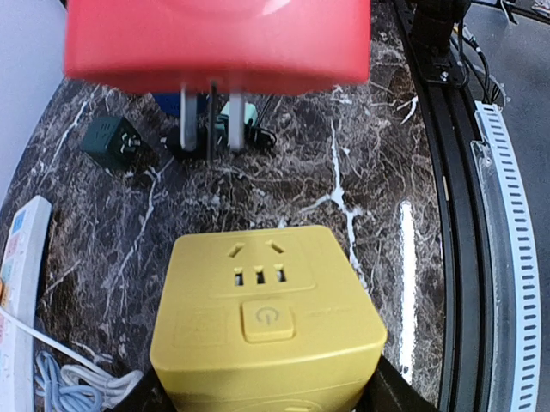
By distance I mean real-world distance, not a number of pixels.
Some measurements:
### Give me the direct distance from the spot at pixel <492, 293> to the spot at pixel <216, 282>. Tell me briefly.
Straight line: 0.293 m.

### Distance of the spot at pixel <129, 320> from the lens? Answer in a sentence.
The spot at pixel <129, 320> sits about 0.285 m away.

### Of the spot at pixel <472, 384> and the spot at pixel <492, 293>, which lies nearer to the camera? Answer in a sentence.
It looks like the spot at pixel <472, 384> is nearer.

